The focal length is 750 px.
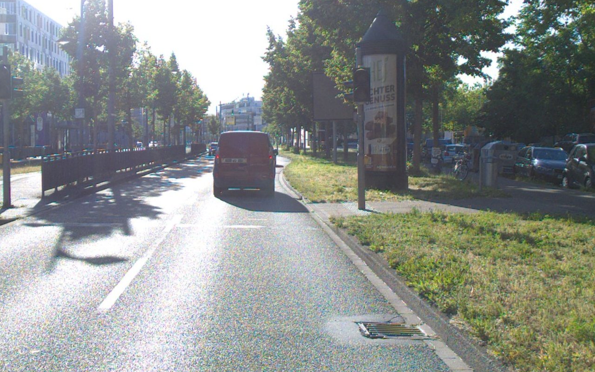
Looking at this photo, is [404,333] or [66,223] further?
[66,223]

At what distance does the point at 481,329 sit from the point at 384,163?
17.4 meters

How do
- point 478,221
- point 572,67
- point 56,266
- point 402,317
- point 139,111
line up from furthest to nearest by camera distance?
1. point 572,67
2. point 139,111
3. point 478,221
4. point 56,266
5. point 402,317

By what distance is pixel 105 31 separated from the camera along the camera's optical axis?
93.0 ft

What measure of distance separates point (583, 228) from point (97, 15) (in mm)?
21429

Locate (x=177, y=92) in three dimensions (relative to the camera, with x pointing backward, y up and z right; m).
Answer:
(-48.46, 5.75, -7.81)

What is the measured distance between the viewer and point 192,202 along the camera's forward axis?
65.4ft

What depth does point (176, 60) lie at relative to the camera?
58.2 metres

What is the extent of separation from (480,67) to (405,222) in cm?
1638

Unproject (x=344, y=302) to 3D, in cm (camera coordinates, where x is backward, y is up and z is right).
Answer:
(-781, -113, 48)

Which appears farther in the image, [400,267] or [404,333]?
[400,267]

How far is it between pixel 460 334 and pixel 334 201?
13479 millimetres

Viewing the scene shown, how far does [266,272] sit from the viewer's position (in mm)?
9426

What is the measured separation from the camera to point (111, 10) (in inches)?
1128

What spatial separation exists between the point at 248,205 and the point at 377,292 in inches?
434

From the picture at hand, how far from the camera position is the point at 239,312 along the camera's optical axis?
285 inches

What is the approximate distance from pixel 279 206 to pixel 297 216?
7.72 feet

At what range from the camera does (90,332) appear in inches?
251

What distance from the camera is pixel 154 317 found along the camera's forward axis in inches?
276

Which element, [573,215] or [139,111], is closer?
[573,215]

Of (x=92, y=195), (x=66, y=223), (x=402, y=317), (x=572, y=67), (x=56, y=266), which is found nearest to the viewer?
(x=402, y=317)

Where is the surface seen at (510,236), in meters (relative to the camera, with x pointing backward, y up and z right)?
(-11.27, -0.70, 3.11)

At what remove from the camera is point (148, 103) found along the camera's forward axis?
4016 cm
